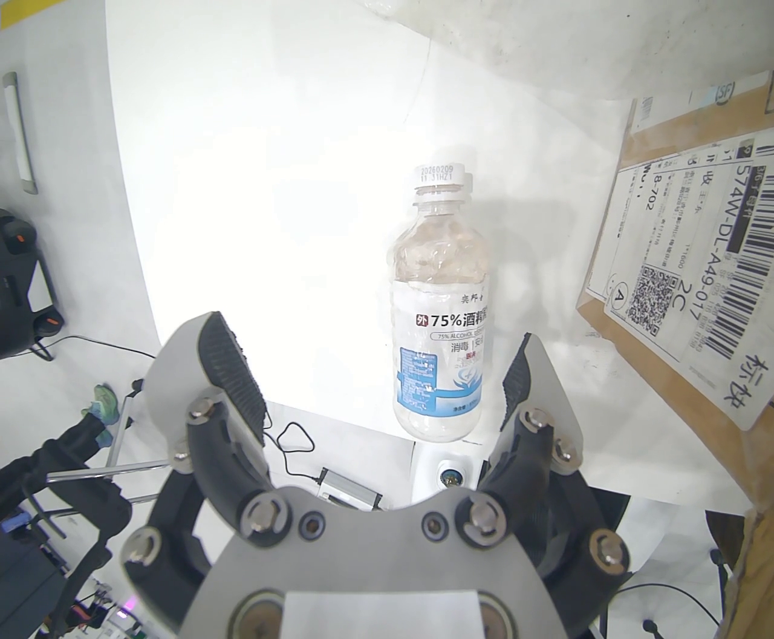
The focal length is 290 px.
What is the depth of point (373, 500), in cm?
111.9
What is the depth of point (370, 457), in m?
1.12
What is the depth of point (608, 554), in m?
0.06
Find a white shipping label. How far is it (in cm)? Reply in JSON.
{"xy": [689, 280], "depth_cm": 10.1}
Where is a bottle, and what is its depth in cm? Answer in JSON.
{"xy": [439, 296], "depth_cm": 16.4}
